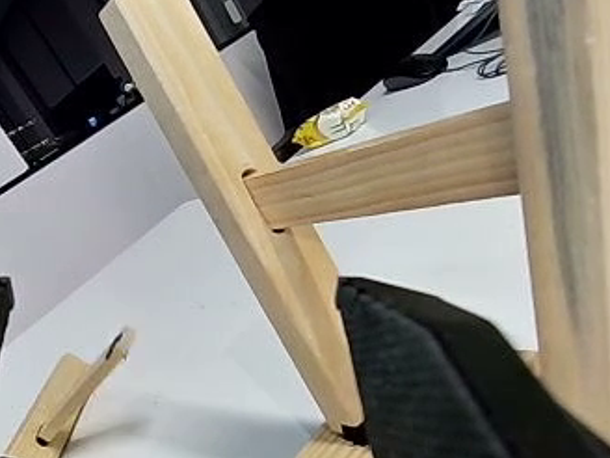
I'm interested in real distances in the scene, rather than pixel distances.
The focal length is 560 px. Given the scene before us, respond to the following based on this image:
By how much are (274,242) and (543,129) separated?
12.1 centimetres

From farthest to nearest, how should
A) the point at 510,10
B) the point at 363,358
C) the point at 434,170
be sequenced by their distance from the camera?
1. the point at 434,170
2. the point at 510,10
3. the point at 363,358

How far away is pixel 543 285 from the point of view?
16.7 cm

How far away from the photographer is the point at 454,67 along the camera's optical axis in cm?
88.5

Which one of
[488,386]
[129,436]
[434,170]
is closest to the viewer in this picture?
[488,386]

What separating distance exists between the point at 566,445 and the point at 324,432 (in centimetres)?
21.8

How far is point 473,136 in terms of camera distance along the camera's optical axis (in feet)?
0.580

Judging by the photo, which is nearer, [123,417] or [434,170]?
[434,170]

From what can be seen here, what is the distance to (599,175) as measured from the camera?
151 millimetres

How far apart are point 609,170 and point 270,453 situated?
0.747 feet

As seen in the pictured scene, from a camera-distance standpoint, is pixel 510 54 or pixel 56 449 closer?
pixel 510 54

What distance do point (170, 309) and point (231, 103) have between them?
1.235 ft

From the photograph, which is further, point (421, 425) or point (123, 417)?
point (123, 417)

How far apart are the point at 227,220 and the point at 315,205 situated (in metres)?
0.043

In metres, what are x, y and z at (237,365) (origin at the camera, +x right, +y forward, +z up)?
(-0.050, 0.414, -0.102)

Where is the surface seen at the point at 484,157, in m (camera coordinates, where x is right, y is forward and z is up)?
(0.050, 0.177, 0.020)

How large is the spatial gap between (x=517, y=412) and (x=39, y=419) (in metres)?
0.454

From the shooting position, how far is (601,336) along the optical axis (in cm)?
16.6

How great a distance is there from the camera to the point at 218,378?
1.346 ft

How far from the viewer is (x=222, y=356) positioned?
43.7cm

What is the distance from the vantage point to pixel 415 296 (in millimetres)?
89

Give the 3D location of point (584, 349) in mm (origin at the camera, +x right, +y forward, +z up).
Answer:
(73, 168, -33)

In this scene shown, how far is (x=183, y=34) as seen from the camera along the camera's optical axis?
246mm
